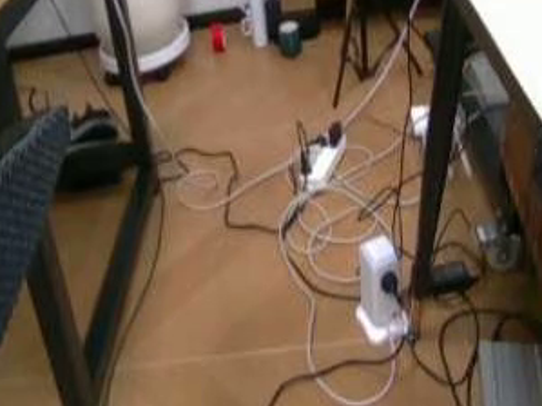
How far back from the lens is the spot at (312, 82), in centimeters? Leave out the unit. 224
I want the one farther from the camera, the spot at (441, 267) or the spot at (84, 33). spot at (84, 33)
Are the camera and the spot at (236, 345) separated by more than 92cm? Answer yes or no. Yes.
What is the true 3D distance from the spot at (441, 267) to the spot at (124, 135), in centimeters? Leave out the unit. 118
